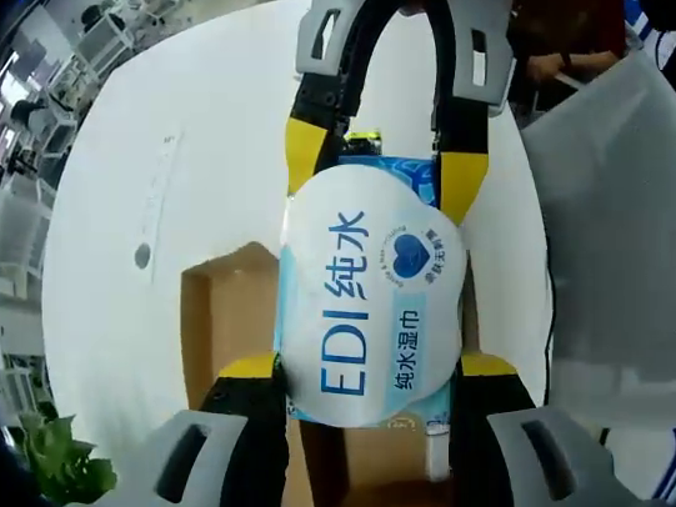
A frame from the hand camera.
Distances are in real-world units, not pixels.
How far are the spot at pixel x=199, y=149 and the spot at pixel x=283, y=382 from each other? Roughly is fine. Answer: approx. 40 centimeters
Measure how far the spot at pixel x=400, y=364 and the spot at pixel x=134, y=219 are from each other. Roughly is fine. Answer: approx. 47 centimeters
Taking depth into account, what's the distance between the spot at pixel x=405, y=129 and the spot at pixel x=271, y=106? Roughly is fine. Answer: approx. 21 centimeters
Is the spot at pixel x=271, y=106 in excess of 80 centimeters from the lens? Answer: no
depth from camera for the spot at pixel x=283, y=382
Roughly is fine. Answer: approx. 10 centimeters
Give me the depth of the spot at pixel x=199, y=149. Roughly is fine. Answer: approx. 36 centimeters
Camera distance of the spot at pixel x=405, y=129? Roughly is fine. Answer: approx. 33 centimeters
Which has the larger distance to the camera, the spot at pixel x=509, y=266 or the spot at pixel x=400, y=364? Answer: the spot at pixel x=509, y=266
